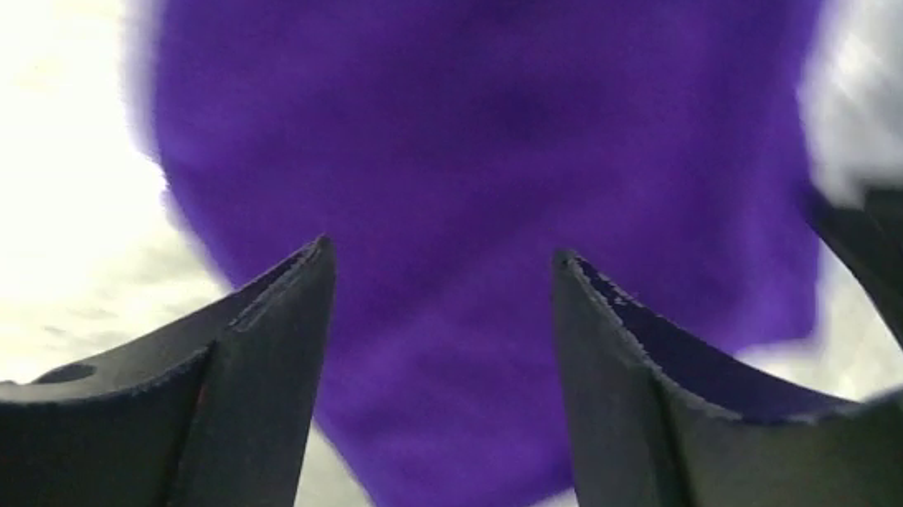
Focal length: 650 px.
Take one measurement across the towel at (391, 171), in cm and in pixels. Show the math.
Real size ≈ 24.7 cm
Opposite edges: (164, 171), (806, 171)
Size in the image = 806 − 164 = 642 px
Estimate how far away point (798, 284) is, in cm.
29.2
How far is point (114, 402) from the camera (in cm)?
6.0
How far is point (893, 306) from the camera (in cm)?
21.3
